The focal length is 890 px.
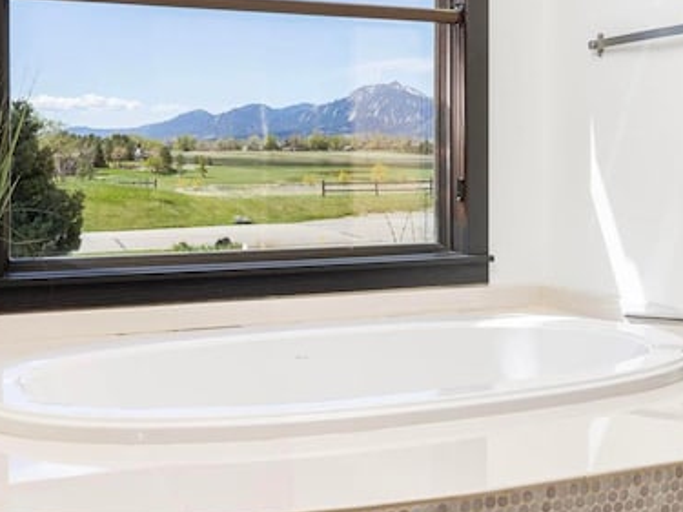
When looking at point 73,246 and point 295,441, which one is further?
point 73,246

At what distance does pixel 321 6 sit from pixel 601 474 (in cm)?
183

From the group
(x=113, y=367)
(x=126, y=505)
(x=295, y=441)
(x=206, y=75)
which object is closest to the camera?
(x=126, y=505)

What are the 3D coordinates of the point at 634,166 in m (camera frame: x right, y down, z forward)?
(0.87, -0.27, 2.65)

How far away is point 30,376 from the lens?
2.01 meters

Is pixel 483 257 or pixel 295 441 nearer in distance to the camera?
pixel 295 441

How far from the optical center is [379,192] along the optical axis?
9.84ft

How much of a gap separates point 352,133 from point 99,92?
83cm

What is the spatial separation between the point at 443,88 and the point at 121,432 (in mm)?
1836

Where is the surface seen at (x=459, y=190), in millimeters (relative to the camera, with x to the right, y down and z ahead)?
(398, -221, 2995)

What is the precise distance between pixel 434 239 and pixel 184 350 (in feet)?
3.47

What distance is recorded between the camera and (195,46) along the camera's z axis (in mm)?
2702

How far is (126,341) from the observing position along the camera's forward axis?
237 cm

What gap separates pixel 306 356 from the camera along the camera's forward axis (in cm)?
246

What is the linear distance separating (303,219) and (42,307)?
856 millimetres

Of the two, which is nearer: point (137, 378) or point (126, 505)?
point (126, 505)

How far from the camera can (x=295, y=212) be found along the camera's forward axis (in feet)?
9.49

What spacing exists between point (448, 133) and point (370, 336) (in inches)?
33.5

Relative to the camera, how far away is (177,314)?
2.61 meters

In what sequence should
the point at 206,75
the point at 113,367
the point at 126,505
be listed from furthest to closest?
the point at 206,75 > the point at 113,367 > the point at 126,505

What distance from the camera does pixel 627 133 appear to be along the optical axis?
2664 mm

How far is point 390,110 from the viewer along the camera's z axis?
298 cm

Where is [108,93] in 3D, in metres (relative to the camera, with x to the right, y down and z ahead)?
(-0.68, -0.48, 2.61)
